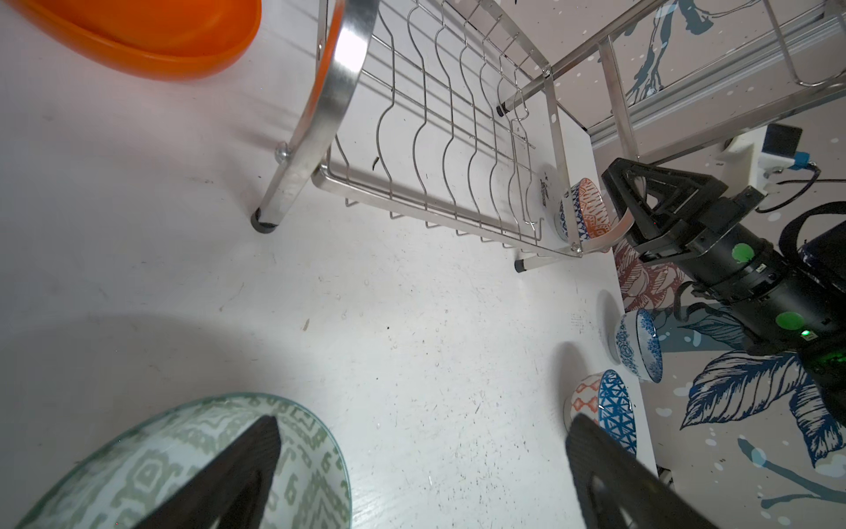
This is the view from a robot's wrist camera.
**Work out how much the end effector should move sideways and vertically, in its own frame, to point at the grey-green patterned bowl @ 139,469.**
13.2 centimetres left and 5.8 centimetres down

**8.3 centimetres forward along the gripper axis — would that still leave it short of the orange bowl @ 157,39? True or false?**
true

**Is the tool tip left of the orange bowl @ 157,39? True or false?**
false

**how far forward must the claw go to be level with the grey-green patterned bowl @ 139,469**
2.4 centimetres

